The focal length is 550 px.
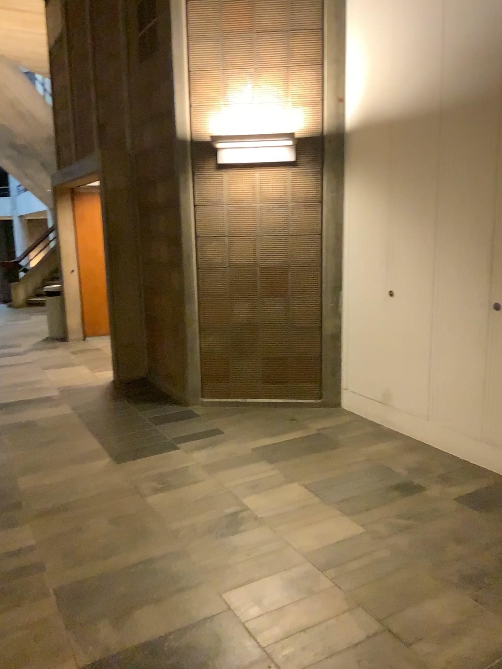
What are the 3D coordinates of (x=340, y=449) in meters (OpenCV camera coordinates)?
(0.62, 0.84, 3.80)

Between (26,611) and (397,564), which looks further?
(397,564)

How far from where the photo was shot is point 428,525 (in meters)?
2.80

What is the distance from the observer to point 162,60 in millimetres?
4367

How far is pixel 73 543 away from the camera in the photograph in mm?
2699

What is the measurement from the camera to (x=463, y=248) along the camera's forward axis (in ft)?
11.1

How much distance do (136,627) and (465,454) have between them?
2.29m

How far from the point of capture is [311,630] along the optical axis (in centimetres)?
208

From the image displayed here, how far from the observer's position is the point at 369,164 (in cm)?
407

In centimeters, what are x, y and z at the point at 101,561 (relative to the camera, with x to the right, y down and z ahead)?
(-68, 108, 255)

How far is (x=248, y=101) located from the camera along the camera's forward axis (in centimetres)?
432

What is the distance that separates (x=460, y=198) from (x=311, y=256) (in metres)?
1.39

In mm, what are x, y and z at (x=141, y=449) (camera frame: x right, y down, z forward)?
(-755, 851, 3854)

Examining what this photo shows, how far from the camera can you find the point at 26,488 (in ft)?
10.8

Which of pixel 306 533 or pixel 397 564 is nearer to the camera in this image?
pixel 397 564

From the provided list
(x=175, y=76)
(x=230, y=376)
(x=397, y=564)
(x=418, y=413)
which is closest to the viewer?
(x=397, y=564)

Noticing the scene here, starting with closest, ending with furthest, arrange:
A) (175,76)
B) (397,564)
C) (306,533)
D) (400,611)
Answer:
(400,611), (397,564), (306,533), (175,76)

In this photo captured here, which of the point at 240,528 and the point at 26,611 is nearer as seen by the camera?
the point at 26,611

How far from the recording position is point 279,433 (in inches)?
161

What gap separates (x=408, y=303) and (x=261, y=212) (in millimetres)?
1401

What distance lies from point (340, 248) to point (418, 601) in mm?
2798

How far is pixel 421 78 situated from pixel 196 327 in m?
2.47

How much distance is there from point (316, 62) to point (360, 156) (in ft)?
2.69
